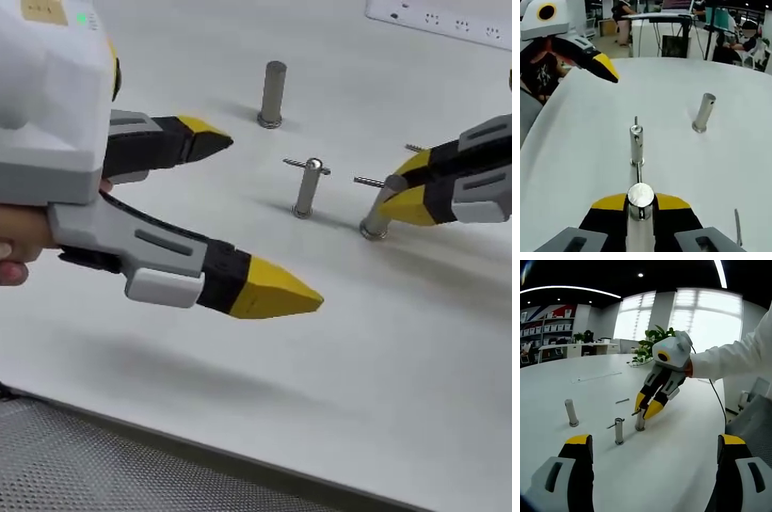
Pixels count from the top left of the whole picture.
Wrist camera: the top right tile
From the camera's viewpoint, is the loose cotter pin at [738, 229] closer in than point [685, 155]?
yes
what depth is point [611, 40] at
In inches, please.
approx. 159.2 inches
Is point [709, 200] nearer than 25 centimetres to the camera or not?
yes
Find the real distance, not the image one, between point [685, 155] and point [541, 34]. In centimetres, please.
approx. 27.6 centimetres
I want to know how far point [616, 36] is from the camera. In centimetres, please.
approx. 420.5 centimetres
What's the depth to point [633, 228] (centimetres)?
approx. 12.7 centimetres
